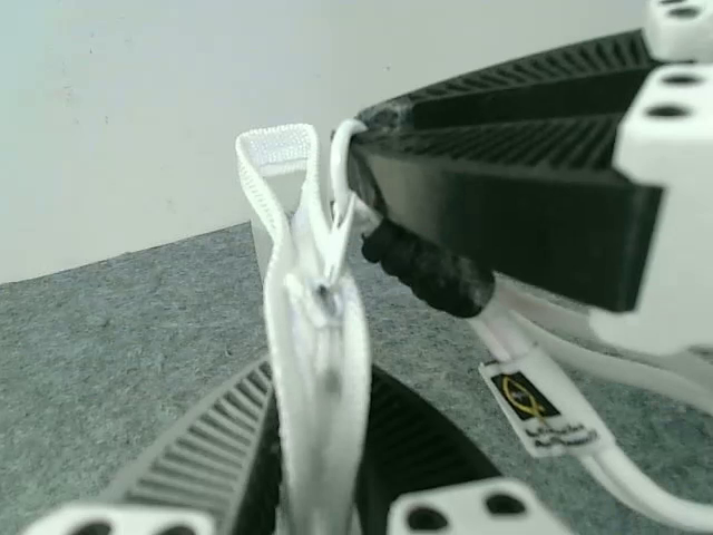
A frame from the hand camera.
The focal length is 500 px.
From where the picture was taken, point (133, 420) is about 33.0 cm away.
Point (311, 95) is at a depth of 51.2 cm.
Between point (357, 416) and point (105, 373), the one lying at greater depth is point (105, 373).
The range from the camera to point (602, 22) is 63.4 cm.
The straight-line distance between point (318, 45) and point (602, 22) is 38.8 cm.
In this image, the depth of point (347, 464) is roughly 9.6 cm.
